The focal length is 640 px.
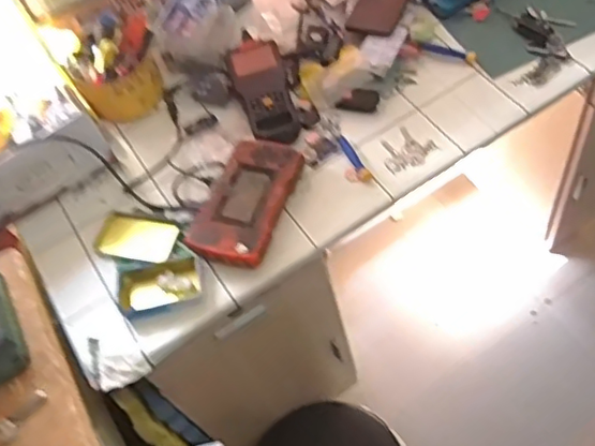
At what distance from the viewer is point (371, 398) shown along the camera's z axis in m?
1.365

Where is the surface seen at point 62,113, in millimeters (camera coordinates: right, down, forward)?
(-309, -145, 887)

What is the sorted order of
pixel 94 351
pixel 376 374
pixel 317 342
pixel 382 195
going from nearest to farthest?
pixel 94 351
pixel 382 195
pixel 317 342
pixel 376 374

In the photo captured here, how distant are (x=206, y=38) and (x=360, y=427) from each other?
0.714m

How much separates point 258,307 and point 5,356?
344 millimetres

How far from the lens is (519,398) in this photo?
4.637 ft

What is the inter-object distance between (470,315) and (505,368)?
151 mm

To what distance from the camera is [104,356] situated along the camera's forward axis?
755mm

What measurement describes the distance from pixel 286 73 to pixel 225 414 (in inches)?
21.50

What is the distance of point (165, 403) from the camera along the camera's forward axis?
0.905 meters

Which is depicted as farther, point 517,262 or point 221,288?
point 517,262

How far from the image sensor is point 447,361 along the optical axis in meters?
1.411

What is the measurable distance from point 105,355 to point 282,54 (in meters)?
0.503

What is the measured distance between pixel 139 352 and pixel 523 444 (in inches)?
39.97

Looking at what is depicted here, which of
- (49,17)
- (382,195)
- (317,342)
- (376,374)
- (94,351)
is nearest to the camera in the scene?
(94,351)

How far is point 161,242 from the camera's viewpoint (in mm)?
838

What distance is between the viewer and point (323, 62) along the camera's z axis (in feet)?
3.088

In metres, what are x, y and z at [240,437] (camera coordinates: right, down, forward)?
(-0.095, 0.363, 1.081)

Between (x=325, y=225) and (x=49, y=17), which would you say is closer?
(x=325, y=225)

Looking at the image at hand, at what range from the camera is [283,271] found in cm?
80.2

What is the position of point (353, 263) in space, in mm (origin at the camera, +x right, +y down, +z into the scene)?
(142, 102, 1599)

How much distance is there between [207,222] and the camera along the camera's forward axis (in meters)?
0.803
